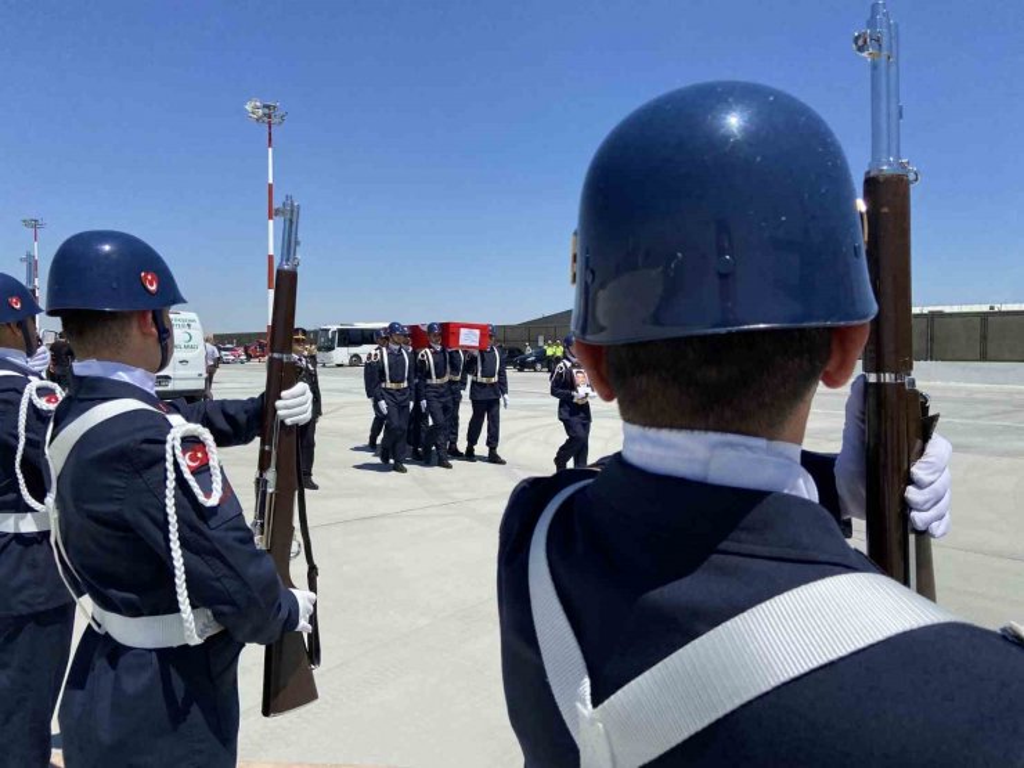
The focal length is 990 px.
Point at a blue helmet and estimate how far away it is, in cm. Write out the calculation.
Pixel: (718, 220)
Edges: (577, 245), (854, 195)
Size in the image = sqrt((854 - 577)**2 + (245 - 195)**2) = 281 px
Real size ~ 25.6 cm
Distance = focal length * real size / size in the image = 990 * 25.6 / 281 = 90.2 cm
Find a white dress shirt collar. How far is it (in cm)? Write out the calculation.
Pixel: (718, 460)
Edges: (623, 442), (812, 479)
Size in the image = sqrt((812 - 623)**2 + (479 - 442)**2) = 193 px
Real size ~ 17.2 cm
Distance = focal length * real size / size in the image = 990 * 17.2 / 193 = 88.2 cm
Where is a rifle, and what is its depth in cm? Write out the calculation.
Pixel: (285, 486)
Edges: (285, 199), (285, 710)
Size in the image = 710 - 199 = 511 px
Real size ~ 95.6 cm
Distance = focal length * real size / size in the image = 990 * 95.6 / 511 = 185.2 cm
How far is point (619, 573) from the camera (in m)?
0.882
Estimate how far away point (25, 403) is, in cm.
188.5
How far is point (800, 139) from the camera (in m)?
0.913
